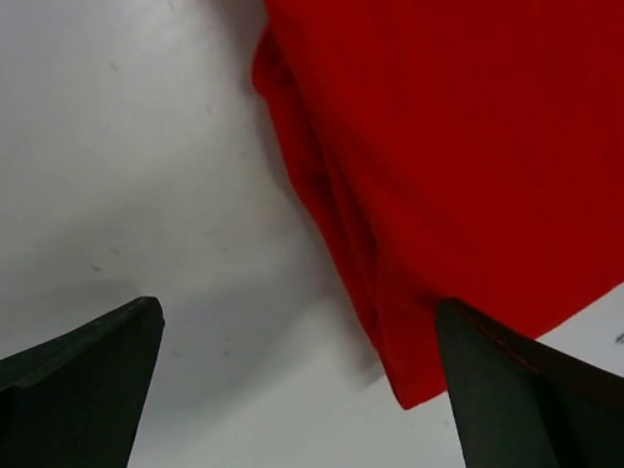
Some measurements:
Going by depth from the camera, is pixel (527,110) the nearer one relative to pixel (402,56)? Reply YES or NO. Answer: NO
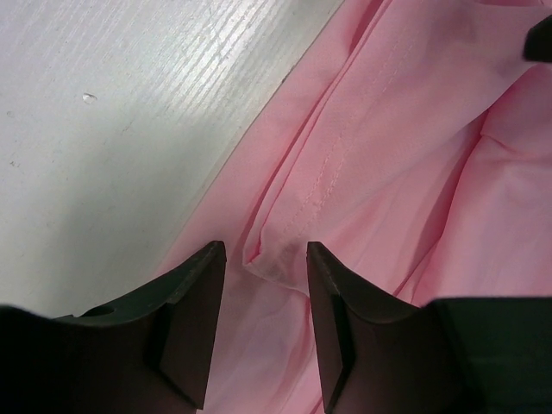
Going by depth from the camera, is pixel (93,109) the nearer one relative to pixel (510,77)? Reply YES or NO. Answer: YES
